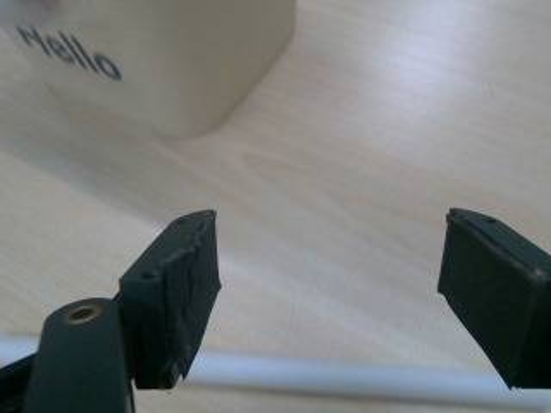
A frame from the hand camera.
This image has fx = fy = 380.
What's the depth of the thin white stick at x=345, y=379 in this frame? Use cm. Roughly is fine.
About 16 cm
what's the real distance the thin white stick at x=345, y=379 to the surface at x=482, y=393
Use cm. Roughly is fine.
About 6 cm
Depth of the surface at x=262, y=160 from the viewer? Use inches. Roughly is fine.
About 9 in
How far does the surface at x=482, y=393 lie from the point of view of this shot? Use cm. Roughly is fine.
About 15 cm
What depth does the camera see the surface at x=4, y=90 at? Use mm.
About 256 mm
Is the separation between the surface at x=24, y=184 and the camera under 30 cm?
Yes
